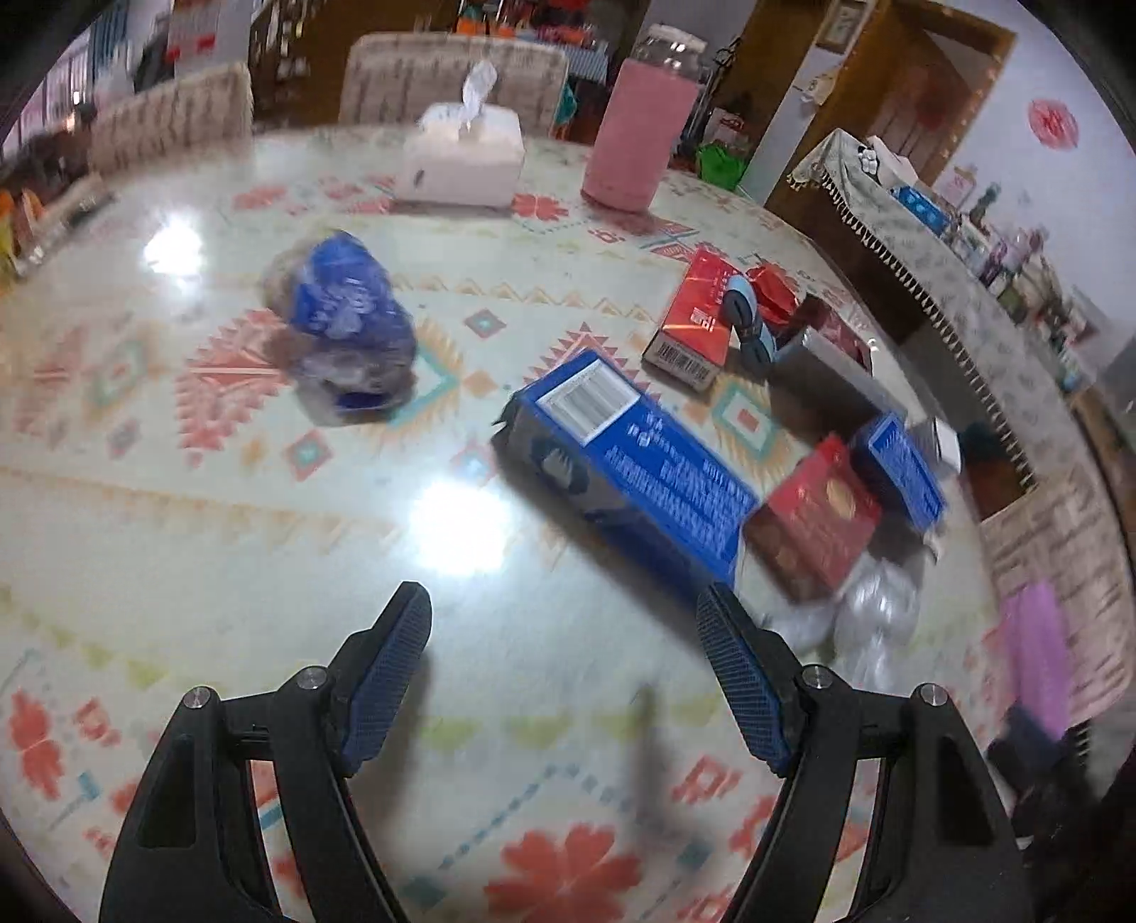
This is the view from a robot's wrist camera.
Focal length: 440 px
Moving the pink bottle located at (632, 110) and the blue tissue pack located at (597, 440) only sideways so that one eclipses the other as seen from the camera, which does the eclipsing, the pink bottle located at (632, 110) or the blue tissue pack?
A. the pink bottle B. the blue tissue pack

B

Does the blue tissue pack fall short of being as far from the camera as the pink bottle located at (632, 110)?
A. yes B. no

A

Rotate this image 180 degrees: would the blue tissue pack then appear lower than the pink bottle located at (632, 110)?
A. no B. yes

A

